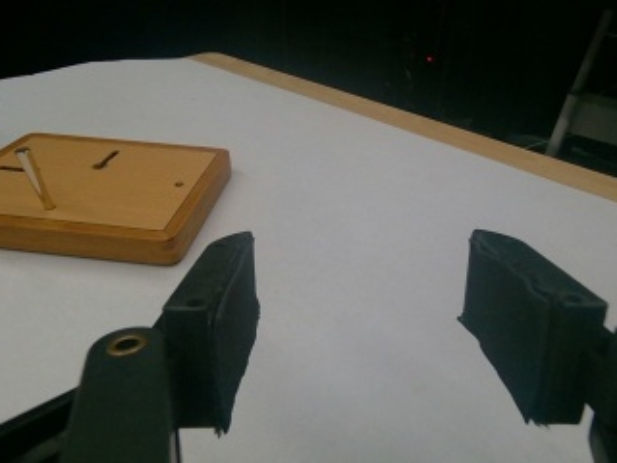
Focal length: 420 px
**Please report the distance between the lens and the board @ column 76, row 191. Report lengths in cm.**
28.4

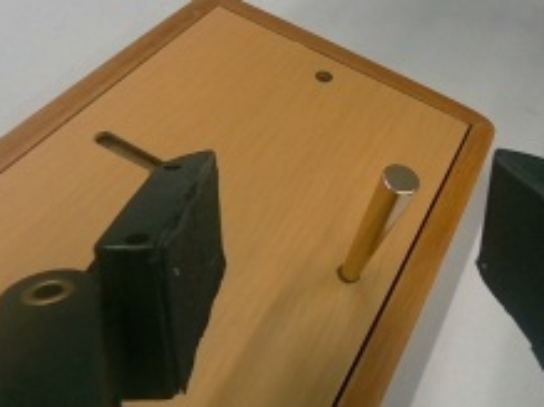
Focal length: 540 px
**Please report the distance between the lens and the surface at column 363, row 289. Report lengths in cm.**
14.7

